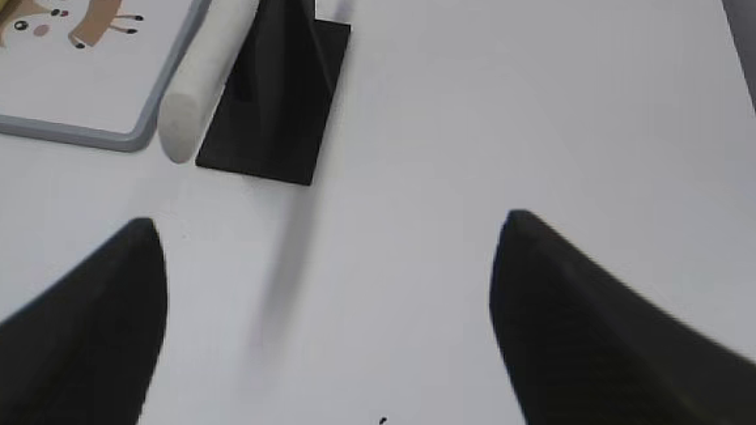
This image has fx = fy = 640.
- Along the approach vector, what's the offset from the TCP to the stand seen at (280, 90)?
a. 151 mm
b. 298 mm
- b.
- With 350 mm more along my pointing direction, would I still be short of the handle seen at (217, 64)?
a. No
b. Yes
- a.
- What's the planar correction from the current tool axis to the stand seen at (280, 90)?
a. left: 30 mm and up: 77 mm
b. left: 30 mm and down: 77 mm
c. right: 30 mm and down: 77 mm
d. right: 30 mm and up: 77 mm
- b.
